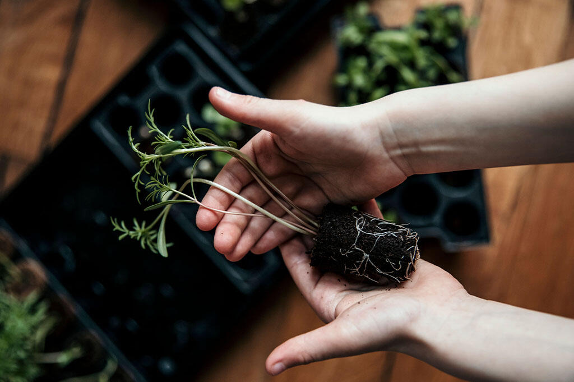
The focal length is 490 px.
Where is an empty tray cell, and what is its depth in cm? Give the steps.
Location: (462, 219)
Endpoints: (444, 213), (480, 224)
Span in pixels = √((480 − 444)² + (224 − 213)²) = 38 px
True span ≈ 3.1 cm
Distance = focal length × true span ÷ span in pixels = 490 × 3.1 ÷ 38 = 40.0 cm
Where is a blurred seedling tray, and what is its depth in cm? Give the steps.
Location: (434, 191)
Endpoints: (374, 15), (458, 249)
Span in pixels = √((458 − 374)² + (249 − 15)²) = 249 px
True span ≈ 20.3 cm
Distance = focal length × true span ÷ span in pixels = 490 × 20.3 ÷ 249 = 39.9 cm
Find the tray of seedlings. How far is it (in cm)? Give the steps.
Location: (402, 71)
Endpoints: (366, 4), (456, 251)
Span in pixels = √((456 − 366)² + (251 − 4)²) = 263 px
True span ≈ 21.4 cm
Distance = focal length × true span ÷ span in pixels = 490 × 21.4 ÷ 263 = 39.9 cm
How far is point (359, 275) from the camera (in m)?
0.309
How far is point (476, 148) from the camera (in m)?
0.303
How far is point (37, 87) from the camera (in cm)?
44.9
